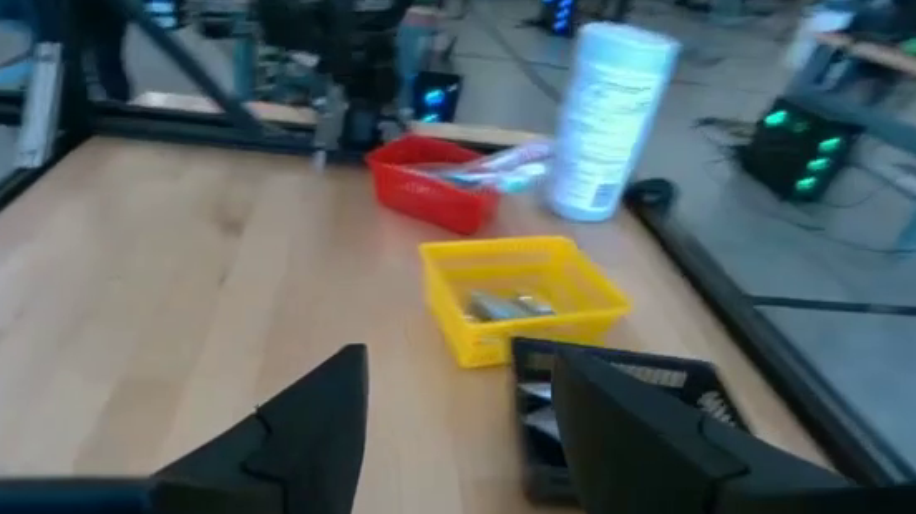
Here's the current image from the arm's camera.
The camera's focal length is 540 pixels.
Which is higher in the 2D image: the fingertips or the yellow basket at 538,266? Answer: The yellow basket at 538,266
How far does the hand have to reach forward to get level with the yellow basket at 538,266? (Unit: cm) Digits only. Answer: 40.2
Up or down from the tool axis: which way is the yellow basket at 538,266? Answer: down
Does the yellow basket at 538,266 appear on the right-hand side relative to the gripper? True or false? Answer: True
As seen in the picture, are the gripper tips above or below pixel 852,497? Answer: Above
